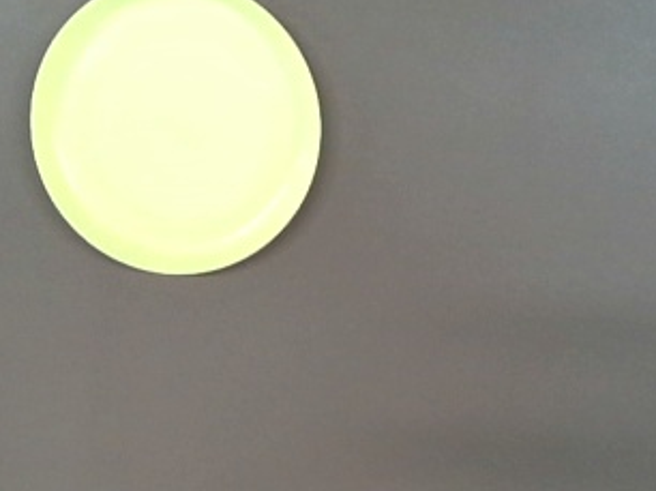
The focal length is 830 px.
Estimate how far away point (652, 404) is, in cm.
59.9
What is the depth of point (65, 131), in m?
0.539
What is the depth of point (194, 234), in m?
0.560
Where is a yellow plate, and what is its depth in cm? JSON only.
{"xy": [174, 121], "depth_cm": 54.0}
